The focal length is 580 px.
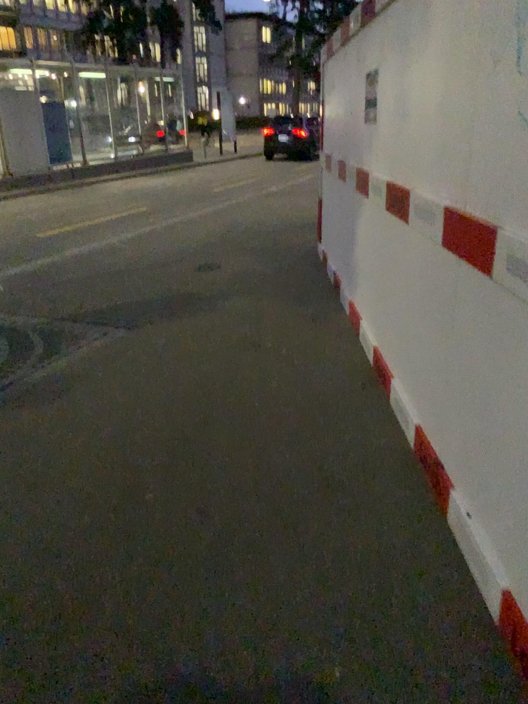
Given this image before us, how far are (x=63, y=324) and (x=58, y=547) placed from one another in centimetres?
272

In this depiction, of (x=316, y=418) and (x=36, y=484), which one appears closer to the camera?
(x=36, y=484)

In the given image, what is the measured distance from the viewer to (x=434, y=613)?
5.91 feet

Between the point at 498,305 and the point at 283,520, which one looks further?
the point at 283,520

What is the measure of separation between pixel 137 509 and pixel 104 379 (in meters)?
1.37

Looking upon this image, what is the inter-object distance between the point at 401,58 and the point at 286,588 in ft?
7.78

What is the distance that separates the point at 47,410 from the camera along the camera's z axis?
127 inches

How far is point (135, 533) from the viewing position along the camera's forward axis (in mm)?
2203

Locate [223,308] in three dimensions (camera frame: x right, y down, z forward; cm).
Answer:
(-33, -30, 476)

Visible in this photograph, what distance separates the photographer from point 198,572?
200 cm

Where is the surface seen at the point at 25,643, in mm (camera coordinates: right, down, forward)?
(-709, 891, 1737)

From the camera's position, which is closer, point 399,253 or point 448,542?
point 448,542

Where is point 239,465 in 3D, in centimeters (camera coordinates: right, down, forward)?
(-11, 54, 262)

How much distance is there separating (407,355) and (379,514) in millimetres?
904

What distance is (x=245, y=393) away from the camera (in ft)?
10.8

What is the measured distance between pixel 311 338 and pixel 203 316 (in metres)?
0.97

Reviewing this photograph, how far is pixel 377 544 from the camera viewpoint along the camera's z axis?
2092 millimetres

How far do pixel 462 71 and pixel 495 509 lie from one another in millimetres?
1423

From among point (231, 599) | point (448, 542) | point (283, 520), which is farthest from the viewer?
point (283, 520)

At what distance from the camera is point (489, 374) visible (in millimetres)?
1810

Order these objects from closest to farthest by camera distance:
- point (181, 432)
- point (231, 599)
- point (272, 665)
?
point (272, 665), point (231, 599), point (181, 432)

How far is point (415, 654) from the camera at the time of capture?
166cm

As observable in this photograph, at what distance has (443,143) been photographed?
2168mm
